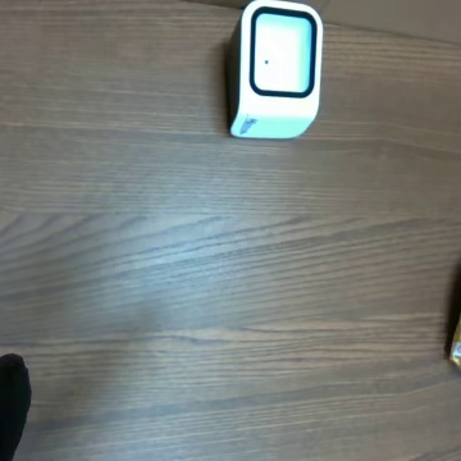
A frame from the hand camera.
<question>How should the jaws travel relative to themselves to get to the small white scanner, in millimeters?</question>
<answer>32 mm right, then 44 mm up, then 384 mm forward</answer>
